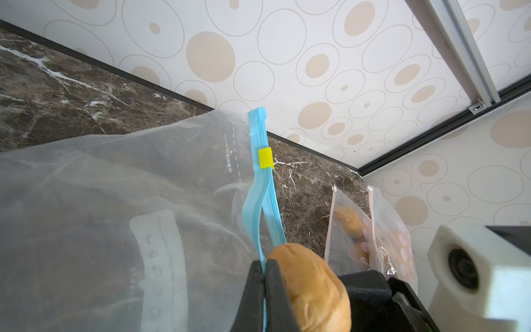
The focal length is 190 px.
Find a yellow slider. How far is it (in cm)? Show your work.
Pixel: (265, 157)
Edges: (264, 148), (267, 167)
Span in the image = sqrt((267 - 264)^2 + (167 - 148)^2) = 19 px
Real span: about 1.3 cm
Distance = focal length * real span / span in the image = 190 * 1.3 / 19 = 13.0 cm
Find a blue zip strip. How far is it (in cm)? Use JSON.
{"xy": [258, 184], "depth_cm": 12.8}
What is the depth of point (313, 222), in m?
0.499
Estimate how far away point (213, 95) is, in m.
0.483
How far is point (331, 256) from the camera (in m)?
0.441
